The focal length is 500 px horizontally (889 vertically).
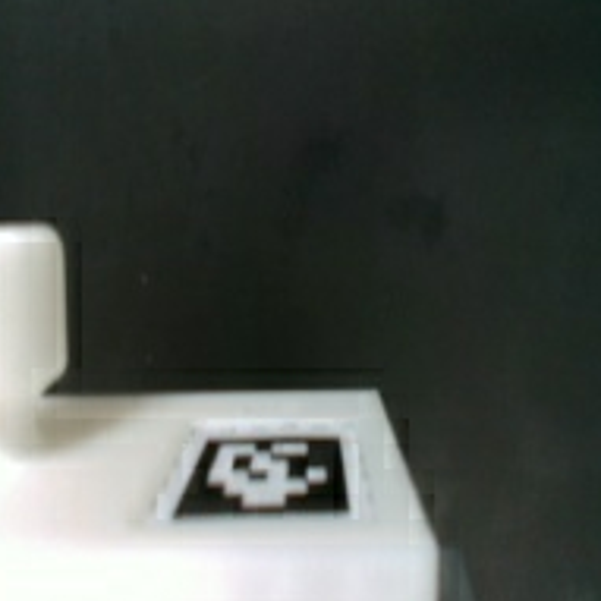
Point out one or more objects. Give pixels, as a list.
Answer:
- tray (146,533)

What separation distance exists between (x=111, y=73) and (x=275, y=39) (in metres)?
0.042

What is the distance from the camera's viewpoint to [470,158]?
4.83 inches

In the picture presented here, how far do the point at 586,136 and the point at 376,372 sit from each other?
0.061m

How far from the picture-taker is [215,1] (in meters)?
0.123

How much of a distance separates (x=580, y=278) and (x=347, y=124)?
0.206 feet

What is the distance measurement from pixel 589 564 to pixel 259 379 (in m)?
0.094

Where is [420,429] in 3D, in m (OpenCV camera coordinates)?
(0.032, 0.020, 0.133)

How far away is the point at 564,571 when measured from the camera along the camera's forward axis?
13.4 centimetres

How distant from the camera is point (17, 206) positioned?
0.134 metres

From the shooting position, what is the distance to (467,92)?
121mm

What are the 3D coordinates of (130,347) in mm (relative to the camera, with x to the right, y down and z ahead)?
(-46, 7, 137)

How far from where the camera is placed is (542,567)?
135 millimetres

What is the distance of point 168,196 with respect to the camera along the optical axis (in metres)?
0.131

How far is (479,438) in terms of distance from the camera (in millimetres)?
132
